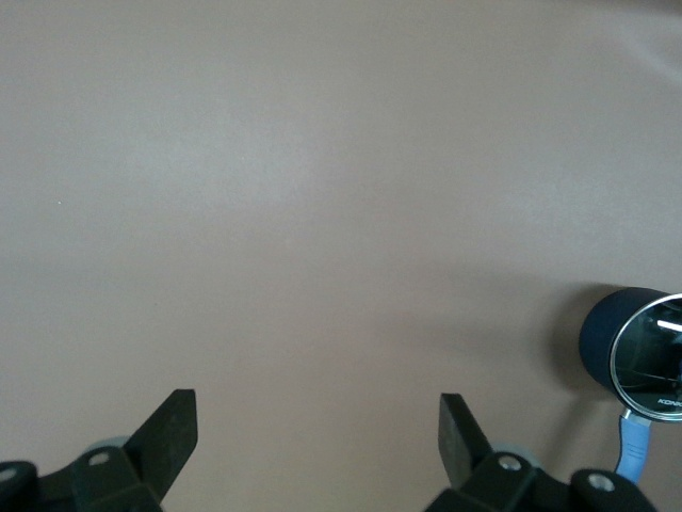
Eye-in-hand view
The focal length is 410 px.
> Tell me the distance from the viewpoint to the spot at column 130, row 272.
It's roughly 62.0 cm from the lens.
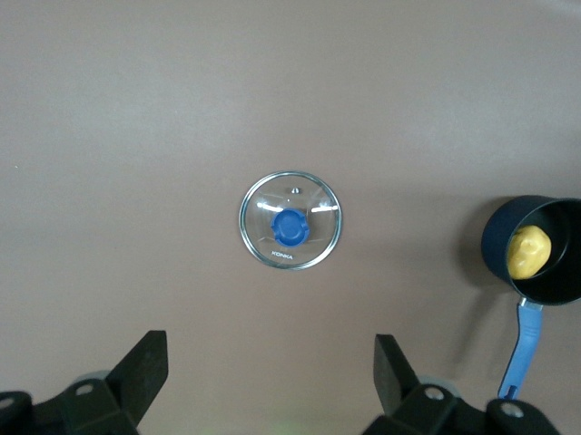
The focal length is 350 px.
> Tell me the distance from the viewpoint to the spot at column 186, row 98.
It's roughly 56.0 cm from the lens.
